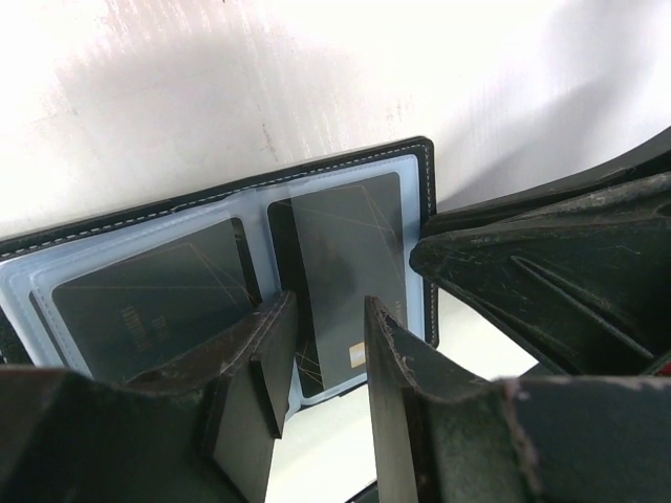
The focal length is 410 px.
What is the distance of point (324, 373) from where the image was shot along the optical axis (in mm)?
173

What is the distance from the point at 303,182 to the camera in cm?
14.0

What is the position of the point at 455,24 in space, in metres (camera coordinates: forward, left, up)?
(0.149, -0.042, 0.085)

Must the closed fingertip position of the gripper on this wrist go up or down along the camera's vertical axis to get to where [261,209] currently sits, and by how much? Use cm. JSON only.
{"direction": "up", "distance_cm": 3.2}

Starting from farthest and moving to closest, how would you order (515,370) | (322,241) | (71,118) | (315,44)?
(515,370)
(322,241)
(315,44)
(71,118)

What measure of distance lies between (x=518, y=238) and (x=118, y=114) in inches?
4.86

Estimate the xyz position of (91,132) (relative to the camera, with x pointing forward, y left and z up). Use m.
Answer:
(0.109, 0.067, 0.033)

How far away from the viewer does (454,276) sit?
148 millimetres

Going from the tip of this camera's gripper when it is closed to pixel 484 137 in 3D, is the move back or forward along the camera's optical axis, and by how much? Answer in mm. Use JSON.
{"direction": "forward", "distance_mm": 25}

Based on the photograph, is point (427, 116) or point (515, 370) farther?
point (515, 370)

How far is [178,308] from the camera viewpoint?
128 mm

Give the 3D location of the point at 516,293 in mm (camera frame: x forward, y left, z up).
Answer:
(140, -60, -13)

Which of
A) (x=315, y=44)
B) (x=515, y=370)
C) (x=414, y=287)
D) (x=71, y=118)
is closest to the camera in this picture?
(x=71, y=118)

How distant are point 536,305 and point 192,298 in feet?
0.371

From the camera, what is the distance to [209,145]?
0.124 meters

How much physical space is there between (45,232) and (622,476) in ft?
0.431

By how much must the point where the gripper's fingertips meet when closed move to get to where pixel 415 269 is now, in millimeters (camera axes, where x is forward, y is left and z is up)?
(8, -34, 11)

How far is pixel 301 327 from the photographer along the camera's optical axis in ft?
0.517

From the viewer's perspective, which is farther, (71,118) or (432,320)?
(432,320)

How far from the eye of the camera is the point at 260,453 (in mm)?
94

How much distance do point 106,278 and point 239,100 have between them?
6.5 centimetres

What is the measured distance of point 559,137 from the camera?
19.7 cm

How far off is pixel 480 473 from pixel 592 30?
21.7 centimetres

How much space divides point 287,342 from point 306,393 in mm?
49

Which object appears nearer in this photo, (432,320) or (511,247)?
(511,247)

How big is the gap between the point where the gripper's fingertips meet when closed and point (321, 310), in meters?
0.012

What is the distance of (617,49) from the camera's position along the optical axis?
195mm
